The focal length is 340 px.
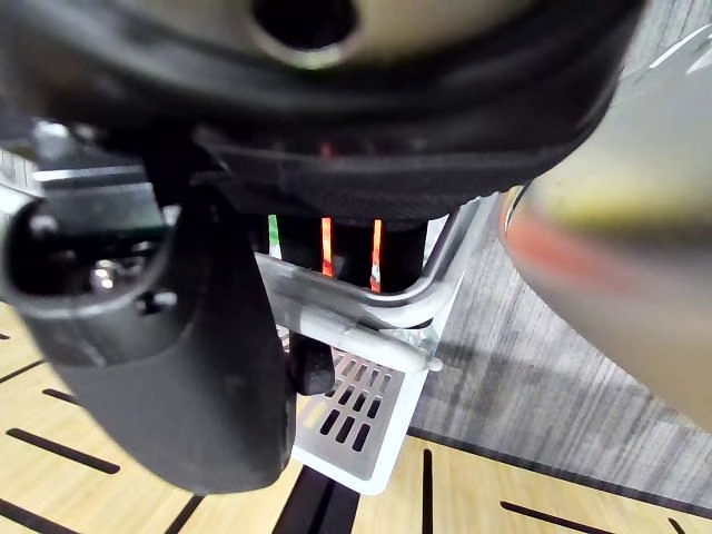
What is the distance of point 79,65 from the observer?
35mm

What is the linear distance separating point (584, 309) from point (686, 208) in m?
0.056

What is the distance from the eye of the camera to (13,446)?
44.3 cm

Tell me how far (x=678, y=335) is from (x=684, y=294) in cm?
1.5

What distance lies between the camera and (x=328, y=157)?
0.047 meters

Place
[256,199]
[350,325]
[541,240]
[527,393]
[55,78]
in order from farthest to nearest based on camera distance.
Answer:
[527,393] → [541,240] → [350,325] → [256,199] → [55,78]

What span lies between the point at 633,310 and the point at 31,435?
701 mm

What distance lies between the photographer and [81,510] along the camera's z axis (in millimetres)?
388

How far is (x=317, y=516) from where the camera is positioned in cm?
44.6

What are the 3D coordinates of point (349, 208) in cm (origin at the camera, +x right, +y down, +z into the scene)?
(-0.2, -1.3, 6.6)

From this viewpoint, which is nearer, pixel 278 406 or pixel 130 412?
pixel 130 412

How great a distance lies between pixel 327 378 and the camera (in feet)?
0.395

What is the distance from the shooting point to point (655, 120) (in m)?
0.138

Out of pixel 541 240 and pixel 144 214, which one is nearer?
pixel 144 214

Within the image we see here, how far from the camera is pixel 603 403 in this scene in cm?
72.6

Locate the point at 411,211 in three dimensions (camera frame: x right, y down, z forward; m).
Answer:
(0.010, -0.012, 0.069)

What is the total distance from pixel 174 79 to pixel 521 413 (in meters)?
0.801

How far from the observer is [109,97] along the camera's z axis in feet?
0.125

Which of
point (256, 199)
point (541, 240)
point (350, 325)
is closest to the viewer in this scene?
point (256, 199)

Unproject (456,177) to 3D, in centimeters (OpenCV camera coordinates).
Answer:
(1.5, -1.5, 5.2)

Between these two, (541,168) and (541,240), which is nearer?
(541,168)

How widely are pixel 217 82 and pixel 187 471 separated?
0.073 metres

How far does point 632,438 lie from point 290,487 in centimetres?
68.4
